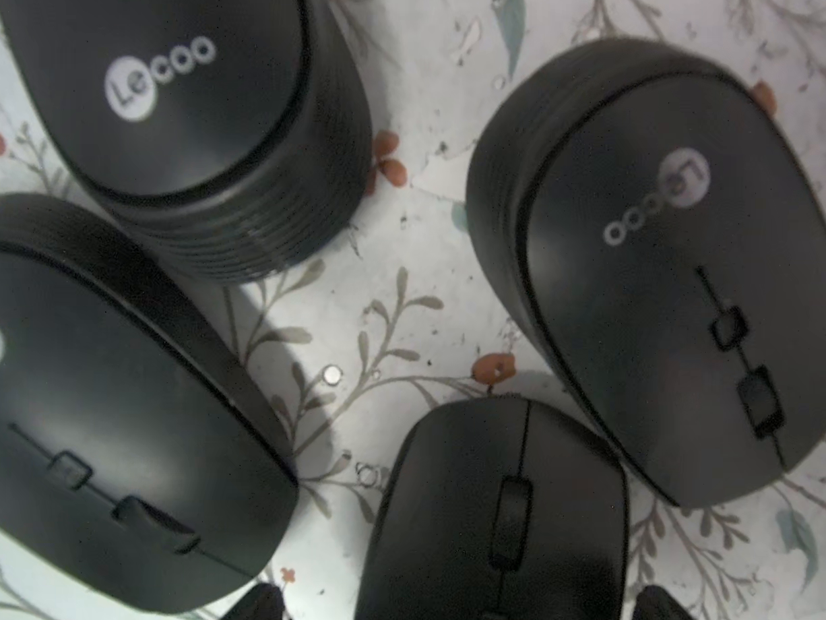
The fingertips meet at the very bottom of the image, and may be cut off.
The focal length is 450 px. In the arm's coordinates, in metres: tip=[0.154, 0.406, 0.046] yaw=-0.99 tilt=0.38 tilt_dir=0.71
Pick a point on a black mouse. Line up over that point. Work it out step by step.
Black mouse: at (493, 579)
Where the gripper would land: (461, 616)
Offset right in the picture ≈ 0.007 m
Offset up in the picture ≈ 0.009 m
Picture right, in the arm's axes = (cos(yaw), sin(yaw)) = (cos(-0.99), sin(-0.99)) = (0.549, -0.836)
Picture up, in the arm's axes = (-sin(yaw), cos(yaw)) = (0.836, 0.549)
Move = offset right × picture right + offset up × picture up = 0.007 × (0.549, -0.836) + 0.009 × (0.836, 0.549) = (0.011, -0.001) m
Target = tip + move = (0.154, 0.406) + (0.011, -0.001) = (0.165, 0.405) m
Length of the move = √(0.011² + (-0.001)²) = 0.011 m
Lined up before the move (within 0.02 m)? 0.011 < 0.02, so yes
